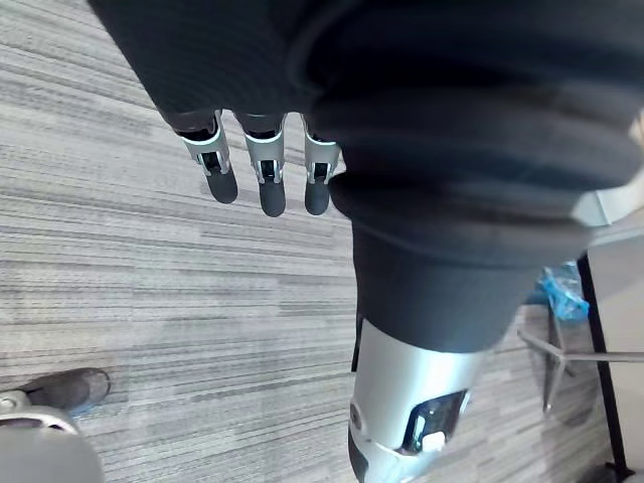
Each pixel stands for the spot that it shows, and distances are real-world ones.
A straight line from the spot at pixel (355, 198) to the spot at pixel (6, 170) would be 64.5 cm long.
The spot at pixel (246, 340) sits 59.7 cm from the camera.
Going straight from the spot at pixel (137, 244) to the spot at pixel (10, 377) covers 24.8 cm.
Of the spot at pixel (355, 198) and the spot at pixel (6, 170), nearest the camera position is the spot at pixel (355, 198).
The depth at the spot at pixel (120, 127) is 54.9 cm.
